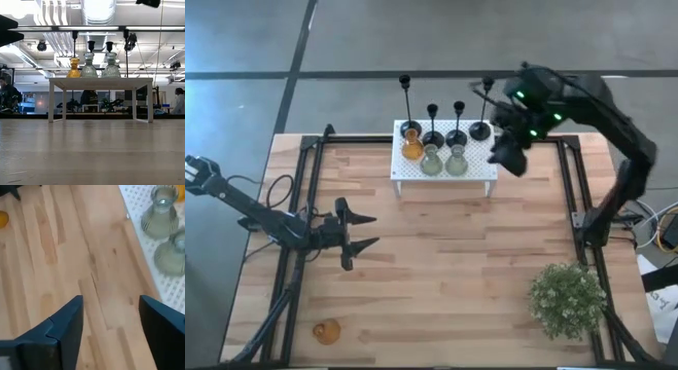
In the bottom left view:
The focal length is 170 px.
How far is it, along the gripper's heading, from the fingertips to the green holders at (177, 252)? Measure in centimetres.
19.1 centimetres
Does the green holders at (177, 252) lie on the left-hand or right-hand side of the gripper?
right
